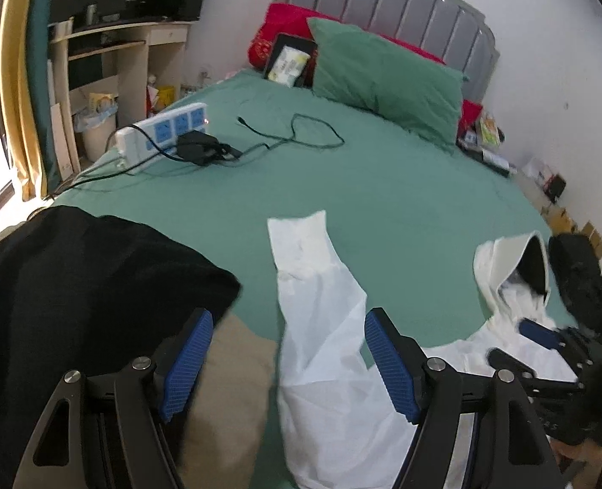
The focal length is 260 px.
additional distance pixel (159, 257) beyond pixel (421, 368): 0.068 m
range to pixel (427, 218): 0.441 m
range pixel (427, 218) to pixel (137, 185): 0.481 m
